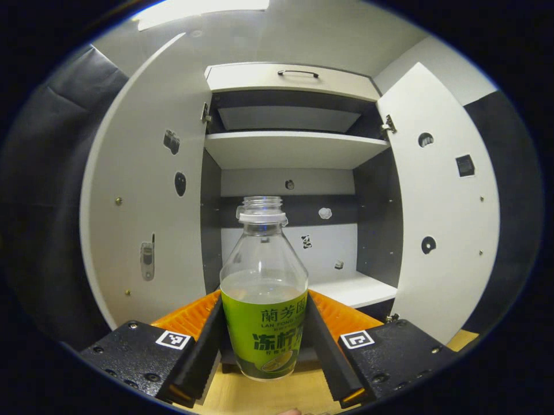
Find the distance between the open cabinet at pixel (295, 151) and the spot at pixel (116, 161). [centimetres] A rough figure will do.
42cm

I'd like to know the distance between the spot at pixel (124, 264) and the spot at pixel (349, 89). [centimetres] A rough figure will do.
60cm

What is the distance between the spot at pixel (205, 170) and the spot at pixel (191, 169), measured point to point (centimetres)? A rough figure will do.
13cm

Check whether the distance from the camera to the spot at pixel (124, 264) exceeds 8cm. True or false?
true

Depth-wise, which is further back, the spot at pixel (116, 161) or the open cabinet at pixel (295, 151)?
the open cabinet at pixel (295, 151)

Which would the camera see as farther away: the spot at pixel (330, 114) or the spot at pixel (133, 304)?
the spot at pixel (330, 114)

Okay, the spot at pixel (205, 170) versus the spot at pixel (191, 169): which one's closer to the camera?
the spot at pixel (191, 169)

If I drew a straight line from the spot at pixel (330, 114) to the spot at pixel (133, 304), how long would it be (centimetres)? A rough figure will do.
68cm

